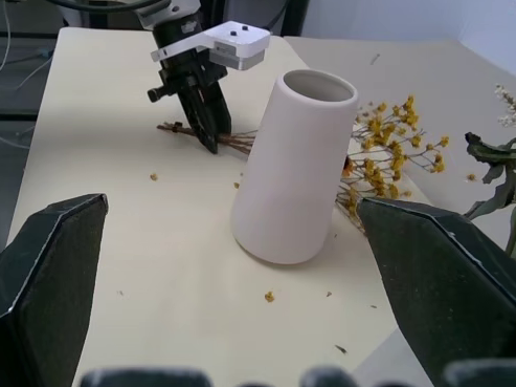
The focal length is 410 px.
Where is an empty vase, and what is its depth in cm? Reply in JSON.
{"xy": [295, 171], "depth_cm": 28.4}
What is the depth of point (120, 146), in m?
0.45
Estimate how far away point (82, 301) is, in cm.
8.3
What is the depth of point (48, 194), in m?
0.37
